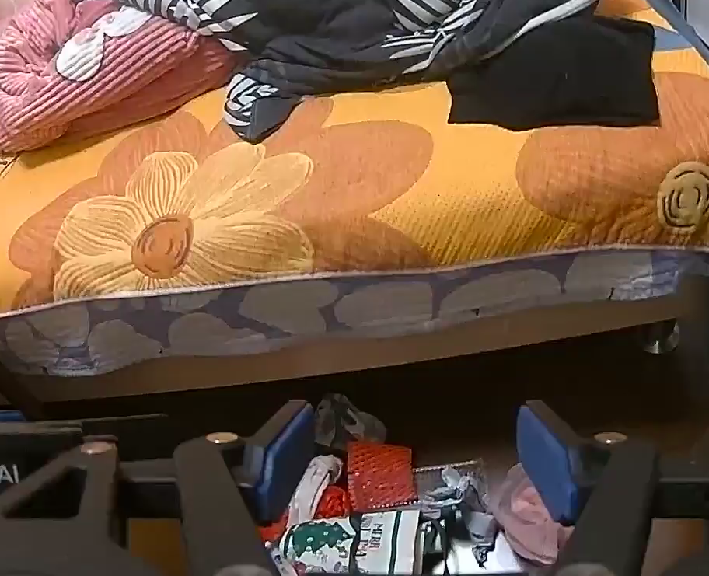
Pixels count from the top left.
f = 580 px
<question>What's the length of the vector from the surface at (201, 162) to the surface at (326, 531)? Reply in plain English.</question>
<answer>In the real scene, the surface at (201, 162) and the surface at (326, 531) are separated by 44.8 cm, point to point.</answer>
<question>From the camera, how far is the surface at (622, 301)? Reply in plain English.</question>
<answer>From the viewpoint of this photo, the surface at (622, 301) is 54.1 cm away.</answer>
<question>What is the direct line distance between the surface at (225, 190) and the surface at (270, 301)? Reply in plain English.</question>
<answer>The surface at (270, 301) lies at a distance from the surface at (225, 190) of about 12.9 cm.</answer>
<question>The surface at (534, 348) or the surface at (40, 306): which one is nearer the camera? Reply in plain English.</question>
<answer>Comparing the surface at (534, 348) with the surface at (40, 306), the nearer to the camera is the surface at (40, 306).</answer>
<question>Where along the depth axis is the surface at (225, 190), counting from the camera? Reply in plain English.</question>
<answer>The estimated depth of the surface at (225, 190) from the camera is 59.8 cm.</answer>
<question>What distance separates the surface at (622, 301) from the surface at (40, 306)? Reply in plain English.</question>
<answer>The segment joining the surface at (622, 301) and the surface at (40, 306) has a length of 64.4 cm.</answer>
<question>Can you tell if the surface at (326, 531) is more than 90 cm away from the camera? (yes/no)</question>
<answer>no</answer>
